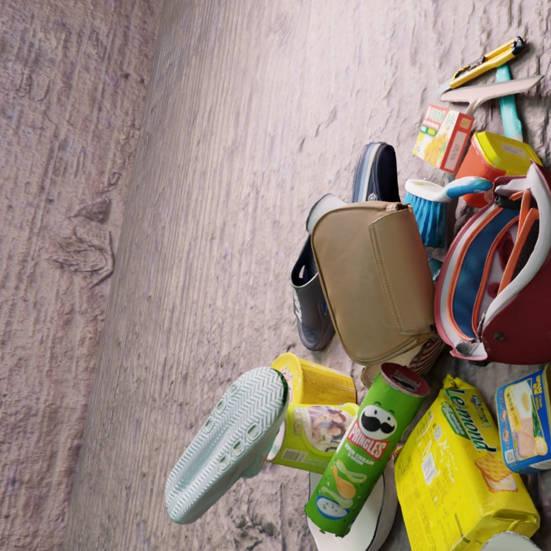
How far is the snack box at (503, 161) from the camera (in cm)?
88.6
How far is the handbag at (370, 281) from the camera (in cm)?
90.0
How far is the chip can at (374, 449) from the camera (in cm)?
92.1
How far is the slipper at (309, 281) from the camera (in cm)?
122.5
